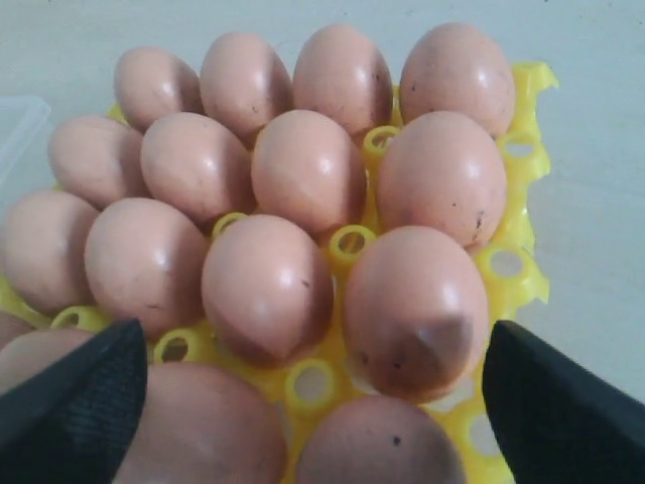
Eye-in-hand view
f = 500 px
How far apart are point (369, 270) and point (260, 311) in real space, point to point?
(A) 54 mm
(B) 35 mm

B

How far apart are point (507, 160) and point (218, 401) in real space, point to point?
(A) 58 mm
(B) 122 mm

B

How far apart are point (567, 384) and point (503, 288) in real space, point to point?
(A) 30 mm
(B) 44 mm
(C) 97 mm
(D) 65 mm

D

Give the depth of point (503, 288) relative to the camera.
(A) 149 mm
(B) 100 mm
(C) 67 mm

A

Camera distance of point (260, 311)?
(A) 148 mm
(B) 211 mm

A

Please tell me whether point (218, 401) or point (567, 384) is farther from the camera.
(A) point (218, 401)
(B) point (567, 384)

A

